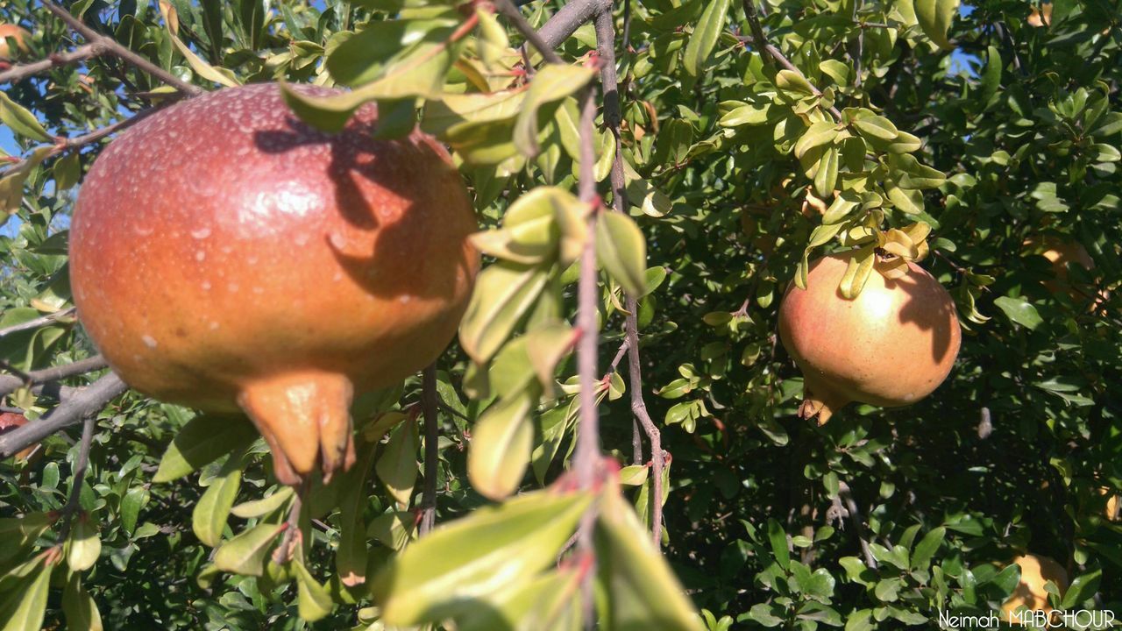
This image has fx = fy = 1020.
what depth is the large pomegranate near (269, 263) at
Answer:
The camera is 236 millimetres from the large pomegranate near (269, 263).
Find the distance between the tree branch near (587, 348) and the camera.
Answer:
Roughly 185 millimetres from the viewpoint.
Quick check: the large pomegranate near (269, 263) wider than 39 millimetres?
Answer:
Yes
will need to grip the tree branch near (587, 348), how wide is it
Answer:
3 millimetres
